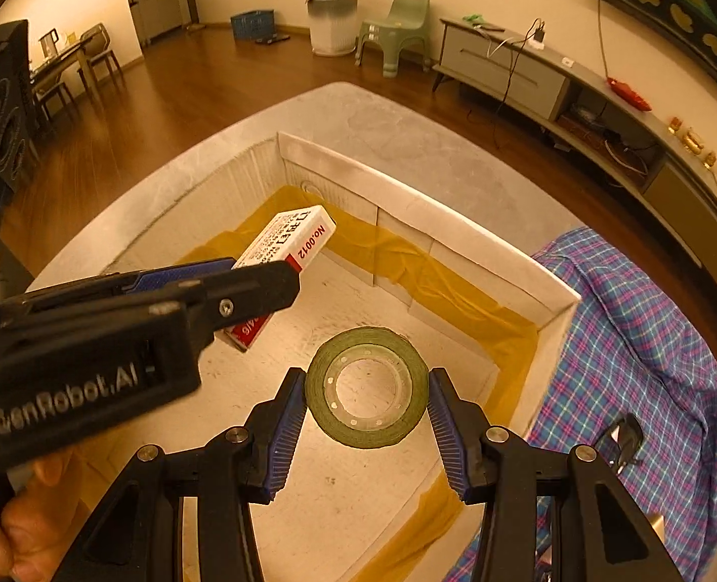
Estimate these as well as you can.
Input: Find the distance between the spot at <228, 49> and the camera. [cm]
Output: Approximately 196.5 centimetres
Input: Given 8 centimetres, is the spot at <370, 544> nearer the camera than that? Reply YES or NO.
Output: NO
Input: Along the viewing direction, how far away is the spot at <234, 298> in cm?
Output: Approximately 9.2 centimetres
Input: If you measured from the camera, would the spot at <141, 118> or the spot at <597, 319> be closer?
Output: The spot at <597, 319>
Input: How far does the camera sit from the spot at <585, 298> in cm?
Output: Approximately 25.5 centimetres
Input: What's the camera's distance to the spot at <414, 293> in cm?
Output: Approximately 23.2 centimetres
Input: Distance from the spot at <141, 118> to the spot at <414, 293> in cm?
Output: Approximately 215.7 centimetres
